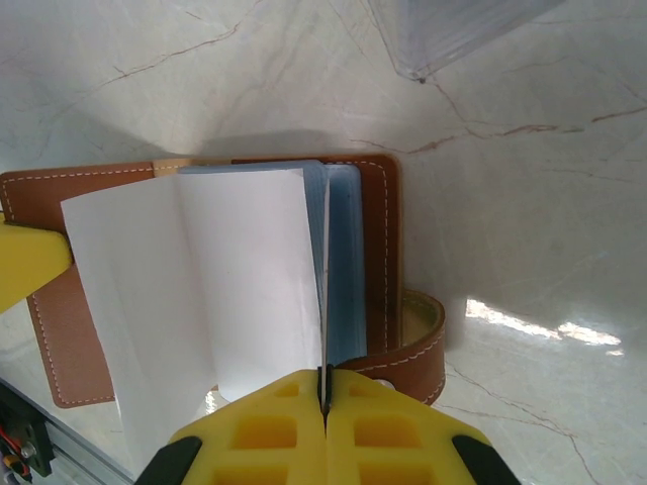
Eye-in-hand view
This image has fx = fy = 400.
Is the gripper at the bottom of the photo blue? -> No, it's yellow.
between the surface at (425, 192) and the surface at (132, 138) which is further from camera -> surface at (132, 138)
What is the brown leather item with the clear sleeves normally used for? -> Holding cards
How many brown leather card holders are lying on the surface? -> There is one brown leather card holder.
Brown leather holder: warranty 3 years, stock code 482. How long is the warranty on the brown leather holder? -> The warranty on the brown leather holder is 3 years.
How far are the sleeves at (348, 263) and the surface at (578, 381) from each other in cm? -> 6.9
